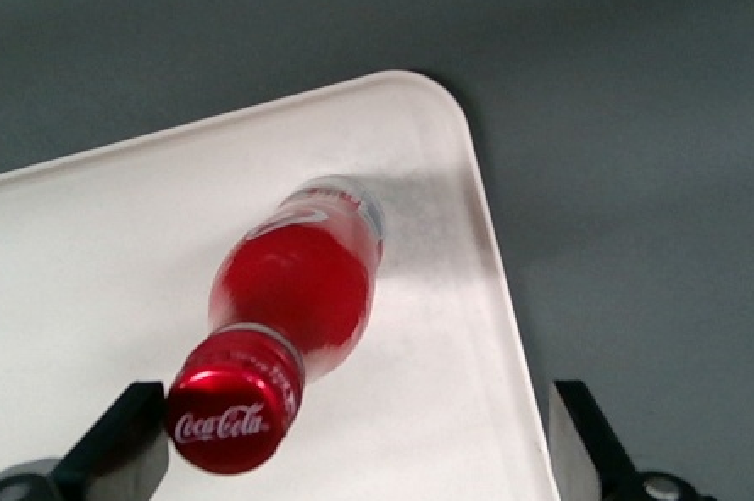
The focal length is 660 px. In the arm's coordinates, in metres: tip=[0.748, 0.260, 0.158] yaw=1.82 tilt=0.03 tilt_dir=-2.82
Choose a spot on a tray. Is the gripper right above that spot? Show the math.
Tray: pixel (9, 297)
Spot straight below the gripper: (361, 331)
Offset right in the picture ≈ -0.180 m
Offset up in the picture ≈ -0.022 m (as if seen from straight overhead; perspective puts the point's pixel above the landing spot)
Picture right, in the arm's axes = (cos(yaw), sin(yaw)) = (cos(1.82), sin(1.82)) = (-0.247, 0.969)
Picture up, in the arm's axes = (-sin(yaw), cos(yaw)) = (-0.969, -0.247)
Move = offset right × picture right + offset up × picture up = -0.180 × (-0.247, 0.969) + (-0.022) × (-0.969, -0.247) = (0.066, -0.169) m
Goal = tip + move = (0.748, 0.260) + (0.066, -0.169) = (0.814, 0.091) m
Length of the move = √(0.066² + (-0.169)²) = 0.181 m
Lined up (within 0.02 m)? 0.181 ≥ 0.02, so no
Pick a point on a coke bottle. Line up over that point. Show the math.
Coke bottle: pixel (292, 291)
Spot straight below the gripper: (361, 331)
Offset right in the picture ≈ -0.018 m
Offset up in the picture ≈ 0.017 m
Picture right, in the arm's axes = (cos(yaw), sin(yaw)) = (cos(1.82), sin(1.82)) = (-0.247, 0.969)
Picture up, in the arm's axes = (-sin(yaw), cos(yaw)) = (-0.969, -0.247)
Move = offset right × picture right + offset up × picture up = -0.018 × (-0.247, 0.969) + 0.017 × (-0.969, -0.247) = (-0.012, -0.022) m
Goal = tip + move = (0.748, 0.260) + (-0.012, -0.022) = (0.736, 0.238) m
Length of the move = √((-0.012)² + (-0.022)²) = 0.025 m
Lined up before moving (within 0.02 m)? 0.025 ≥ 0.02, so no
